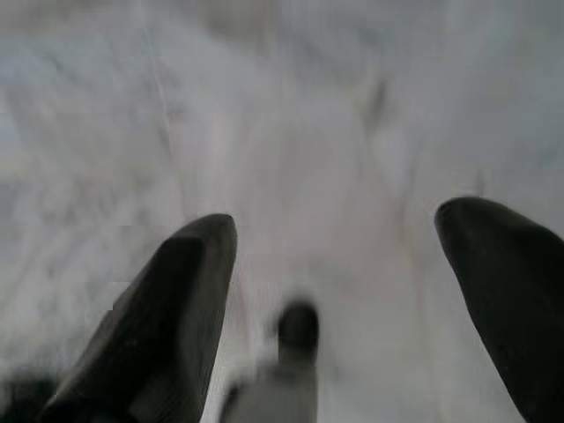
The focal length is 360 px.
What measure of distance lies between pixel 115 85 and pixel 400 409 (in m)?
0.884

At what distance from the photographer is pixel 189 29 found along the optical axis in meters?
0.785

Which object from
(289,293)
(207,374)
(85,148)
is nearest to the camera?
(207,374)

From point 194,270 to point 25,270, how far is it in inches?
33.24

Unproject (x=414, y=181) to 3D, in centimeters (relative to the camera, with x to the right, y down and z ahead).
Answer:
(24.8, -5.4, 66.1)

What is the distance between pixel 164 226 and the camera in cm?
69.6

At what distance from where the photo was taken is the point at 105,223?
71.8 centimetres

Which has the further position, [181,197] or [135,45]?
[135,45]

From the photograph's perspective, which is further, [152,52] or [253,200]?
[152,52]

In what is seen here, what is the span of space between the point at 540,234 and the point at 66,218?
836 mm

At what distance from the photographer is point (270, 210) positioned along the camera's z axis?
0.677 meters

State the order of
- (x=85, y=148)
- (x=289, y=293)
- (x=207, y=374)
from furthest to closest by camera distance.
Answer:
(x=85, y=148) → (x=289, y=293) → (x=207, y=374)

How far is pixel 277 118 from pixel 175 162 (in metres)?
0.223

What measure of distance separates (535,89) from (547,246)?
1003 mm

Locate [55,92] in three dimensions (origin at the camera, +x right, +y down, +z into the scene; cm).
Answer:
(-53.7, -28.0, 83.0)

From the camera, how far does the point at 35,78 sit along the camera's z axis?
84.3 cm

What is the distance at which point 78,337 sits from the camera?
69.5 cm

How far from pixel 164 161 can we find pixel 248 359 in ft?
1.379

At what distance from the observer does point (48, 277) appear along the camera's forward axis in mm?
717

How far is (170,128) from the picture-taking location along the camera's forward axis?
2.409 ft

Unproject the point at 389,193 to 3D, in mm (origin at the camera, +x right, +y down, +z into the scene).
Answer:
(200, -31, 659)

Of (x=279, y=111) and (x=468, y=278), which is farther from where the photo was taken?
(x=279, y=111)

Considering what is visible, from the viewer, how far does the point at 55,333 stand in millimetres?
702
